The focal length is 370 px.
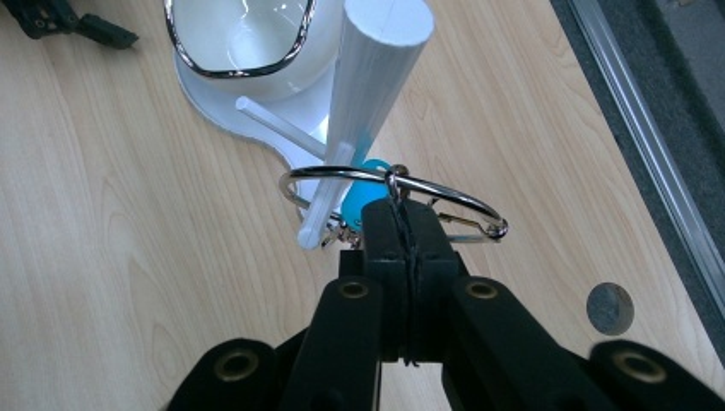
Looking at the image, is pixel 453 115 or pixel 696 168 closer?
pixel 453 115

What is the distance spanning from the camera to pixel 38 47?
315mm

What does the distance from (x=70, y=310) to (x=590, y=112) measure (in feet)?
1.665

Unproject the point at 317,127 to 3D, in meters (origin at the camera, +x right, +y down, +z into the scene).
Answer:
(-0.040, -0.069, 0.331)

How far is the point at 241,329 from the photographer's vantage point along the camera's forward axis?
0.305 metres

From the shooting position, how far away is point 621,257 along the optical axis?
1.194 ft

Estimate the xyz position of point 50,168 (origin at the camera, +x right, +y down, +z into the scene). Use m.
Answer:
(-0.255, -0.030, 0.302)

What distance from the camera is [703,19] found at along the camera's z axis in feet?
3.811

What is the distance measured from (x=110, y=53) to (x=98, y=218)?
145 mm

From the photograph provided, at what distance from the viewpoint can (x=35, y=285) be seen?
0.288 m

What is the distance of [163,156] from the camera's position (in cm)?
31.6

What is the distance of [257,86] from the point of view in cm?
26.5

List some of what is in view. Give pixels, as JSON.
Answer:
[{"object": "key ring", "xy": [389, 184]}]

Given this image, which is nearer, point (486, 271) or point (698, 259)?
point (486, 271)

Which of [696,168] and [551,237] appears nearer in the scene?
[551,237]

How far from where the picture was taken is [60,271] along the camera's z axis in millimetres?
292

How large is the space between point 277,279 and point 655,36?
1.392 meters

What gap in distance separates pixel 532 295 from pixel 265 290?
243mm
